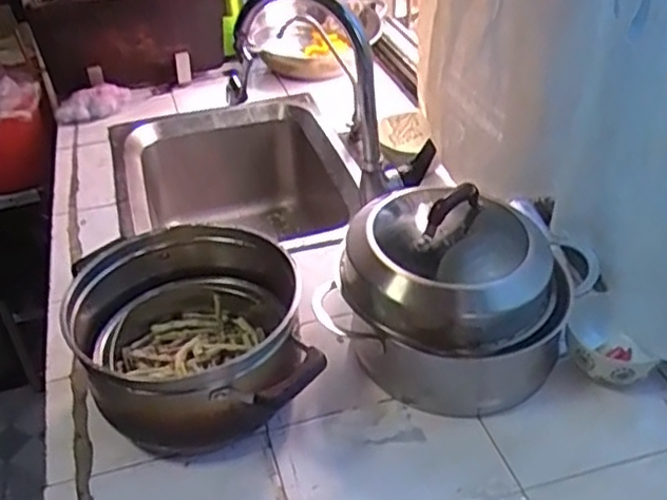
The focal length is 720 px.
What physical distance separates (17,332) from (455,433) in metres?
1.122

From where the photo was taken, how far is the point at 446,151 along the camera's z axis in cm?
102.6

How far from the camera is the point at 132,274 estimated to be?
2.666 feet

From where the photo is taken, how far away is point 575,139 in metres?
0.812

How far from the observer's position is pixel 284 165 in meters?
1.370

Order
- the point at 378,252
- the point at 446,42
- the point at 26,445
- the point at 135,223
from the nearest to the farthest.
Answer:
the point at 378,252 < the point at 446,42 < the point at 135,223 < the point at 26,445

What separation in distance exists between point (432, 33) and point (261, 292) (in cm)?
44.6

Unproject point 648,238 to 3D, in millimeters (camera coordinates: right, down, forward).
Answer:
(310, -11, 718)

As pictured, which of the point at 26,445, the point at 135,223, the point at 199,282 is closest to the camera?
the point at 199,282

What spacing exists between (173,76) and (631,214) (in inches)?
40.11

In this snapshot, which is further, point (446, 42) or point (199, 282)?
point (446, 42)

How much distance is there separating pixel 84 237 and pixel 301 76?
562 millimetres

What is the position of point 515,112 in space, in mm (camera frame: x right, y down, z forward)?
(237, -179, 944)

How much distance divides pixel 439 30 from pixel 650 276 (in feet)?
1.480

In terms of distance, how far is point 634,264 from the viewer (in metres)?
0.754

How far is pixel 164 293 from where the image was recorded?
2.740 feet

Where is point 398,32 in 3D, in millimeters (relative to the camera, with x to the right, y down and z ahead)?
(151, -509, 1681)

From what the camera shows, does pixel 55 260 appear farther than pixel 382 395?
Yes

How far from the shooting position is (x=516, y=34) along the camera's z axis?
0.879 m

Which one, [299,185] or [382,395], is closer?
[382,395]

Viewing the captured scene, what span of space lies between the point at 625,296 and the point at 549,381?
12.1 cm

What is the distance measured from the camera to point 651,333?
736mm

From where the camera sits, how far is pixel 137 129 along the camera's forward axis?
1.290 m
